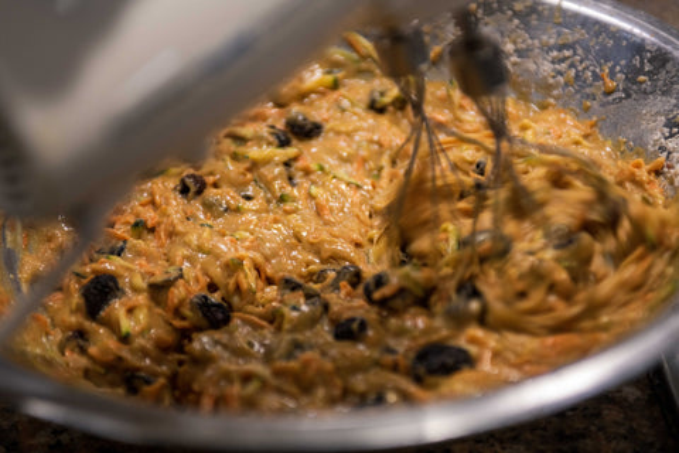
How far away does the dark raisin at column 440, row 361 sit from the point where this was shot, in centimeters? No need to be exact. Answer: 28
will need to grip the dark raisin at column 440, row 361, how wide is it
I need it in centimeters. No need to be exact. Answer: 1
